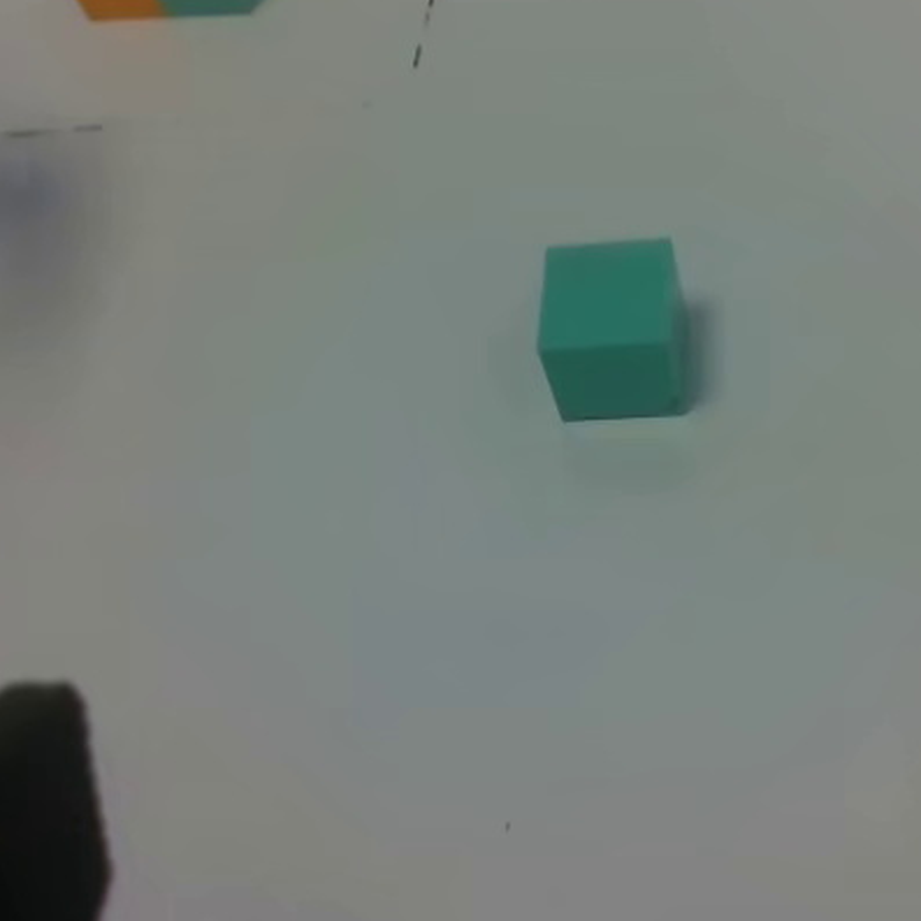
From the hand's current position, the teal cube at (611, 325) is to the right.
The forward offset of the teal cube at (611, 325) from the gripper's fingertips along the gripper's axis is 28.4 centimetres.
